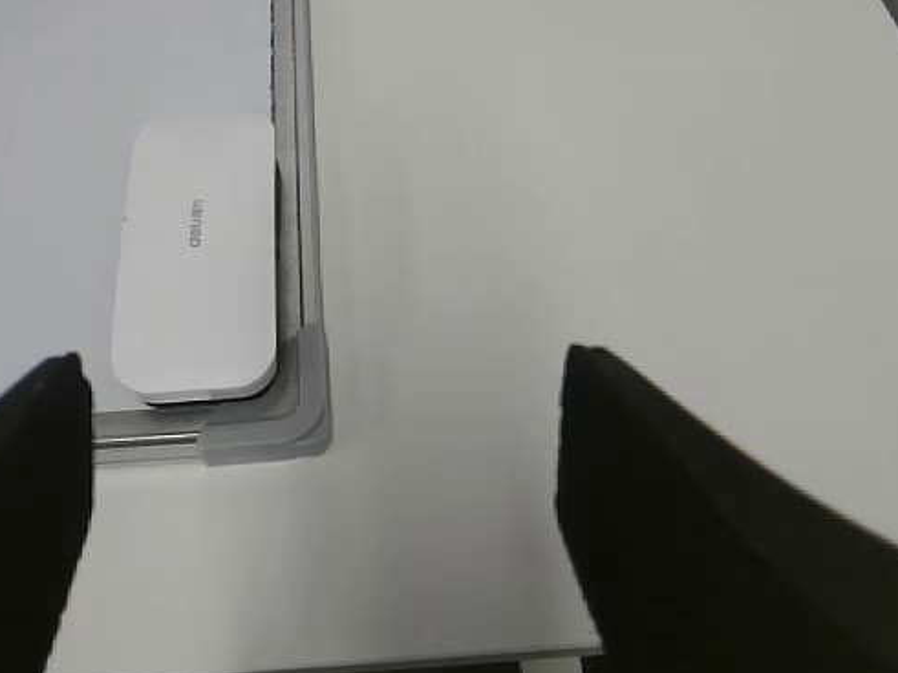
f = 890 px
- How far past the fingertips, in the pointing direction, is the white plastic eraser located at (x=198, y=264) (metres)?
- around 0.212 m
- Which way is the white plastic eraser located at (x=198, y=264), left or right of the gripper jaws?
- left
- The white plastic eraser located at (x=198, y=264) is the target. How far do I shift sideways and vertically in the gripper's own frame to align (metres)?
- left by 0.044 m and down by 0.084 m
